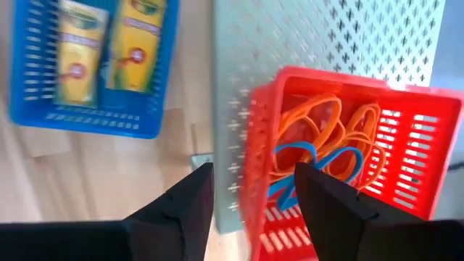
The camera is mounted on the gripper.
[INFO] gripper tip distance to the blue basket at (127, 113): 0.180 metres.
